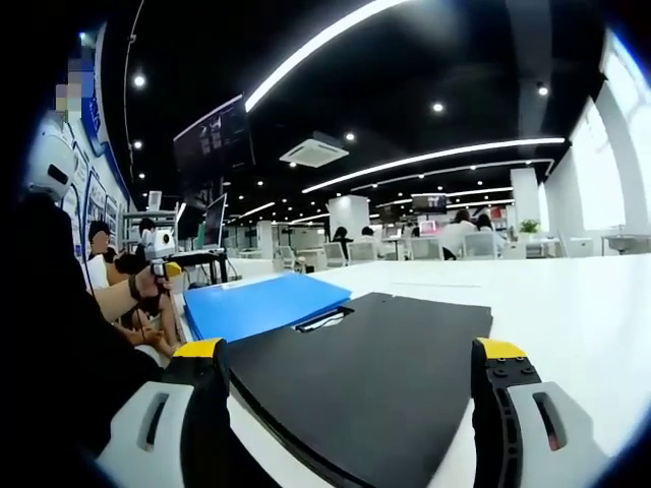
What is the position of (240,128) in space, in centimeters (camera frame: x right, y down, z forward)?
(-48.0, -53.2, 77.0)

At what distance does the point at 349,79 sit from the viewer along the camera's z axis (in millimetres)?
2034

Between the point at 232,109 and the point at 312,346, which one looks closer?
the point at 312,346

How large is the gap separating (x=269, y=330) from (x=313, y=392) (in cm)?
15.0

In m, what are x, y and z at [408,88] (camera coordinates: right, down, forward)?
(0.787, -2.061, 2.165)

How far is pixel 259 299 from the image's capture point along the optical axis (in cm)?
38.6

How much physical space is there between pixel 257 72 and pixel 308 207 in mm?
3779

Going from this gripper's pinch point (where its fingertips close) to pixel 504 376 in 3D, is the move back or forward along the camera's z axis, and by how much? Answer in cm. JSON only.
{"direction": "back", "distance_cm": 6.5}

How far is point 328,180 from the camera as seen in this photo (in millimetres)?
4774

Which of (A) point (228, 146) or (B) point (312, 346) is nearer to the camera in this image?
(B) point (312, 346)

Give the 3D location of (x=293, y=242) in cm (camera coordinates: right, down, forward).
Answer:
(-128.9, -11.3, 500.7)

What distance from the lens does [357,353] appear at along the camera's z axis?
22.9 cm

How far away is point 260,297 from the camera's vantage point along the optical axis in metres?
0.39

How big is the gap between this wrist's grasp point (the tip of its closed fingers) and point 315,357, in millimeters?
125

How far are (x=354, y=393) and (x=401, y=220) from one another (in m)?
4.74

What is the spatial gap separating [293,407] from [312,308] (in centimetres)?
23.4

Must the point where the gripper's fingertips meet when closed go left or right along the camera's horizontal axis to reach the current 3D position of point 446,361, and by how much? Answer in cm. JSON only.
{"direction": "right", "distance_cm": 9.6}

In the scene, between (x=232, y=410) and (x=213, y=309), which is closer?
(x=232, y=410)

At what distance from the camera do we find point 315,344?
0.829 ft

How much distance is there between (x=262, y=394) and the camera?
0.14 m

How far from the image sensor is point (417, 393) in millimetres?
149

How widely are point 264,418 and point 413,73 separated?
116.34 inches

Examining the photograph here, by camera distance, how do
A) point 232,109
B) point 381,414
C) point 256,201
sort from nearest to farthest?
point 381,414, point 232,109, point 256,201

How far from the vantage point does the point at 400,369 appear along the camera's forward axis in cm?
19.1

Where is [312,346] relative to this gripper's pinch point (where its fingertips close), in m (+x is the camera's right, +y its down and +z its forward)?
(-0.055, 0.069, 0.120)

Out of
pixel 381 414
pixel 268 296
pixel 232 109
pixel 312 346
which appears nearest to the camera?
pixel 381 414

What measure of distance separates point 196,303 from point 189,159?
105.6cm
